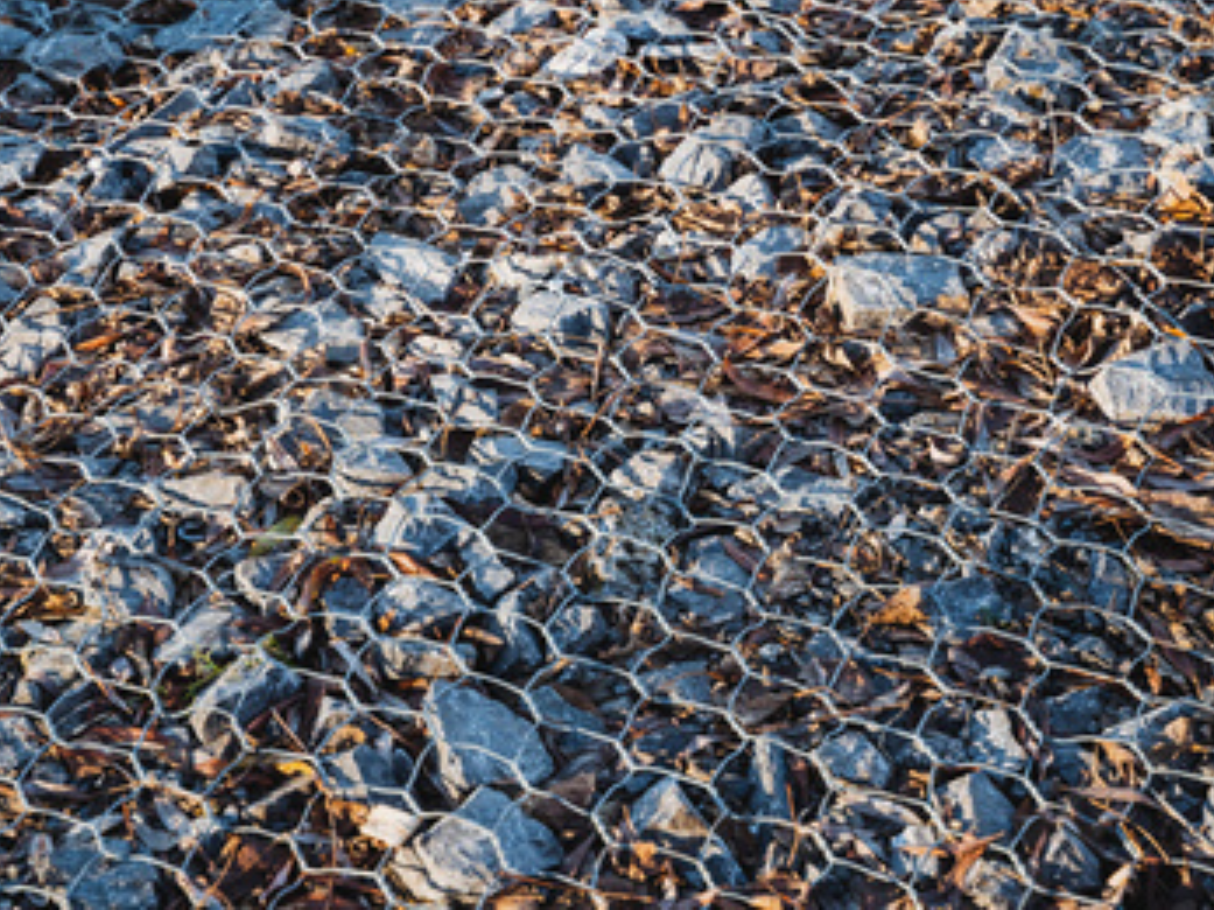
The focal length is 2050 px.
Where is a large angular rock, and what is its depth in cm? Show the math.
Position in the image: (893, 288)
Edge pixels: (830, 292), (963, 281)
Apparent size = √((963 - 830)² + (292 - 281)²) = 133 px
True size ≈ 13.2 cm
Distance from the camera = focal length × true size / apparent size = 2050 × 13.2 / 133 = 203.5 cm
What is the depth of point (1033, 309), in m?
2.00
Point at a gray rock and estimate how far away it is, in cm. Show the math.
Position in the image: (481, 740)
Edge pixels: (425, 705), (544, 778)
Apparent size = √((544 - 425)² + (778 - 705)²) = 140 px
True size ≈ 11.7 cm
Distance from the camera = focal length × true size / apparent size = 2050 × 11.7 / 140 = 171.3 cm
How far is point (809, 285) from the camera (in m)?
2.06
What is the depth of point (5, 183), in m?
2.25
